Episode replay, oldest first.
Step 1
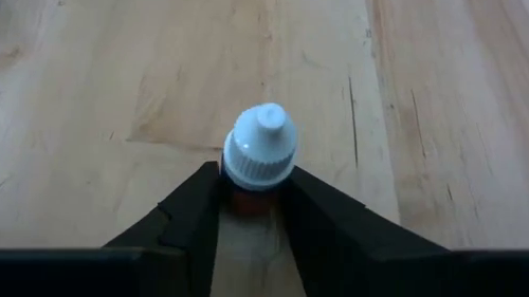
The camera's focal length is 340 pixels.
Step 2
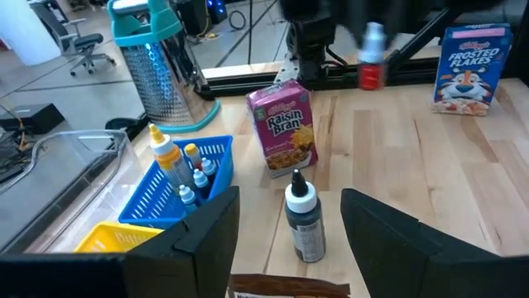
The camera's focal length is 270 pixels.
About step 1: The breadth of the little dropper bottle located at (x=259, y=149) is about 18 mm.
